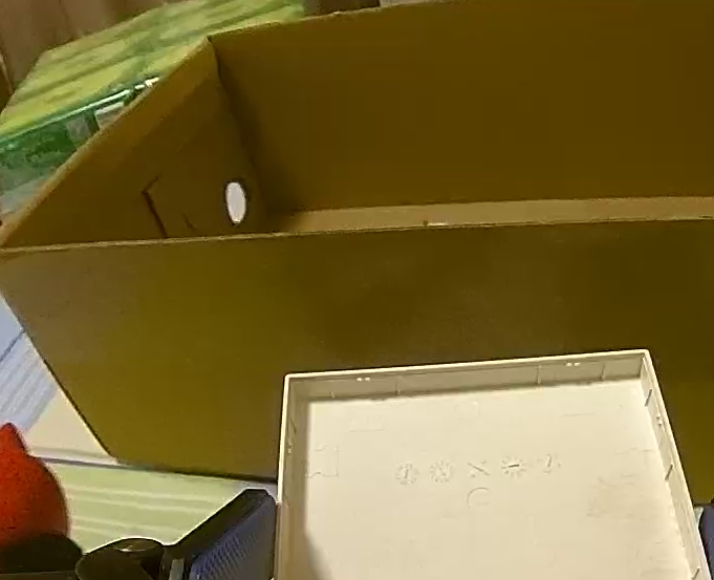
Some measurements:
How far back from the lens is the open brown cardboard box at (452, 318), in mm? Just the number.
232
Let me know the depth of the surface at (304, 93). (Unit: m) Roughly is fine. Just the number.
0.45
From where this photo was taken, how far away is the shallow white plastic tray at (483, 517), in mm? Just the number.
139
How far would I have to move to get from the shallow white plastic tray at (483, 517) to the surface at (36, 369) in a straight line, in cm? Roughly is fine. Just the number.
39
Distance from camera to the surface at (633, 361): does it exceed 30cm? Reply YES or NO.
NO
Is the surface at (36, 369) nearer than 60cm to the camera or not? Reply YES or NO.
YES
